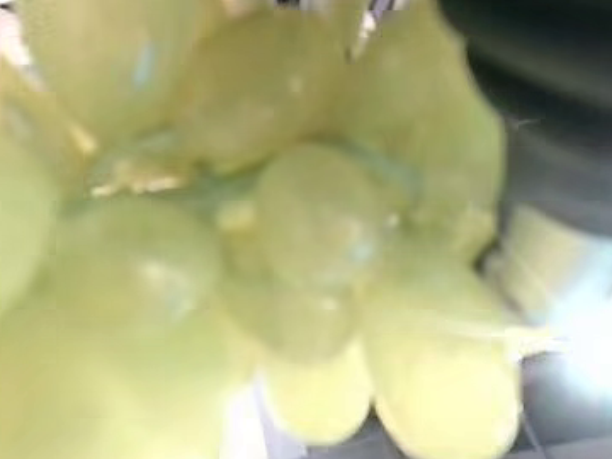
Tell me the distance between the camera and pixel column 371, row 220. In centimetres, please.
=> That's 8.1 cm.
what depth is pixel column 526, row 255 at
In centimetres, please.
=> Estimated at 7.6 cm.
For this image, determine the depth of pixel column 342, row 138. In centimetres, please.
=> I'd say 9.0 cm.
How much is the distance from pixel column 16, row 366 to pixel column 526, row 255? In centimetres, please.
=> roughly 7.0 cm
Please estimate how far pixel column 396, row 96 lies from pixel column 371, row 220. In centimetres, please.
=> They're about 2.2 cm apart.
What's the depth to pixel column 396, row 96? In centimetres, please.
=> About 8.8 cm from the camera.
Estimate how far from the lens pixel column 284, row 344 is. In centimetres, please.
=> It's roughly 9.1 cm from the lens.
Estimate depth: pixel column 16, row 366. In centimetres, please.
=> It's 6.8 cm away.
